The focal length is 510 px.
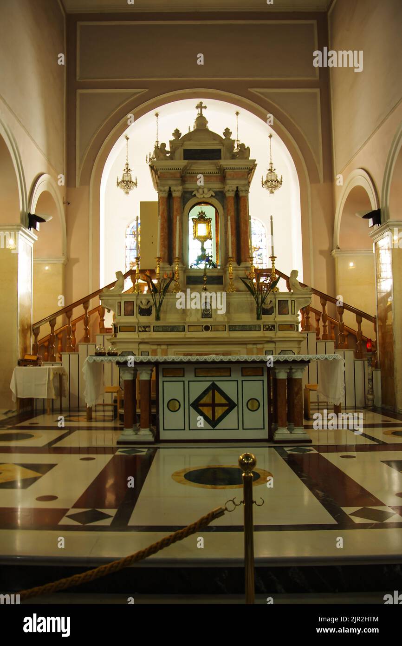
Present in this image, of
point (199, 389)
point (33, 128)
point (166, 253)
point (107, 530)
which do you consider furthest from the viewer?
point (33, 128)

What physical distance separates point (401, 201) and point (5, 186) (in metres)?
7.01

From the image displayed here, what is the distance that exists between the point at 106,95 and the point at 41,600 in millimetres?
12778

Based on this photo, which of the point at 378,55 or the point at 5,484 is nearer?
the point at 5,484

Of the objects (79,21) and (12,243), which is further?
(79,21)

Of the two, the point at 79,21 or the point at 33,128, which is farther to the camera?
the point at 79,21

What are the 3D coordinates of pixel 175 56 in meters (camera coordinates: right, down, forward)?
(-0.67, -6.91, 13.22)

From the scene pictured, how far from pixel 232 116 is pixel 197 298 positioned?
35.3 feet

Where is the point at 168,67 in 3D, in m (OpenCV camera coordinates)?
(-0.83, -6.59, 13.16)

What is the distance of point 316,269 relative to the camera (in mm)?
12719

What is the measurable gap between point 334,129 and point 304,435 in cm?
939

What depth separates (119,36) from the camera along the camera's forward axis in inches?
520

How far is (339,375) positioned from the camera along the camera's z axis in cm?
632

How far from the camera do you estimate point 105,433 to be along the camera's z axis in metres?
6.85

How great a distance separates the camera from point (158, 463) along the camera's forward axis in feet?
16.4

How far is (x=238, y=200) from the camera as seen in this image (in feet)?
28.6

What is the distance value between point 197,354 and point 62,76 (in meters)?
9.07

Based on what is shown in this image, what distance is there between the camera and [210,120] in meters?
17.3

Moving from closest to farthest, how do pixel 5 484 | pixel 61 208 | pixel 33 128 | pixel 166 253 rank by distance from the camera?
pixel 5 484 → pixel 166 253 → pixel 33 128 → pixel 61 208

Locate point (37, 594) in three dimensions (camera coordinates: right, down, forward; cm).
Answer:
(-64, 106, 201)

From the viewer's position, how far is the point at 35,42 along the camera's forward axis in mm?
10680

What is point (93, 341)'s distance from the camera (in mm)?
11500

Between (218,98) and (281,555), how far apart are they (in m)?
12.6
